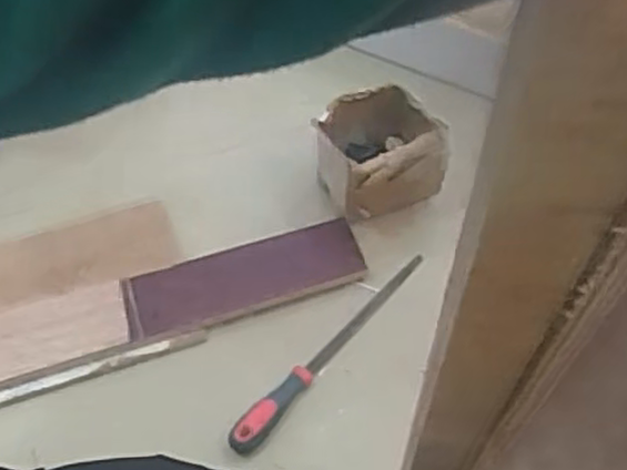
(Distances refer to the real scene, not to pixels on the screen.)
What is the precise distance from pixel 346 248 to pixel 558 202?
2.395 feet

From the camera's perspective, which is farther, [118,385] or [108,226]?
[108,226]

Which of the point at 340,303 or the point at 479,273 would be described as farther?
the point at 340,303

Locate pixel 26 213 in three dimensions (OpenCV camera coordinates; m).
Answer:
(-0.360, -0.028, 0.985)

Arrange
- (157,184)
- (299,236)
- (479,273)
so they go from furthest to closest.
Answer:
(157,184)
(299,236)
(479,273)

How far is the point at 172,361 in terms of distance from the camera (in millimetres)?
844

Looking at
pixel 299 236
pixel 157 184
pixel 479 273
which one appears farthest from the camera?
pixel 157 184

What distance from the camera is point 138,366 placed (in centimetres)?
84.2

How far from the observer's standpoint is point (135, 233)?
924 mm

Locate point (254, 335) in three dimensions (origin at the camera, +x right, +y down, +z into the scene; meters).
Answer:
(-0.064, 0.110, 0.862)

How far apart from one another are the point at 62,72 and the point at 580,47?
12.3cm

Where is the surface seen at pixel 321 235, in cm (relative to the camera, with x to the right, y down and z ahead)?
(1.0, 0.0, 92.2)

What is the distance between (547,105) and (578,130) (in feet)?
0.04

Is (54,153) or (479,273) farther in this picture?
(54,153)

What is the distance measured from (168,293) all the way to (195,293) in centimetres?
3.1

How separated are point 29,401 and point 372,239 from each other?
1.359 feet

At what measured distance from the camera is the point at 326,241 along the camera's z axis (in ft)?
3.02

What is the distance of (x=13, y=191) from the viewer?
0.99 metres

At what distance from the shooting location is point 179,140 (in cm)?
100.8

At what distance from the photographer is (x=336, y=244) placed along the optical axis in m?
0.92

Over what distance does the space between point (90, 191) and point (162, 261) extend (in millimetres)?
169

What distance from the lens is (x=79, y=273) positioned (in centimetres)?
90.5

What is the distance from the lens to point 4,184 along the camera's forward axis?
0.99 metres
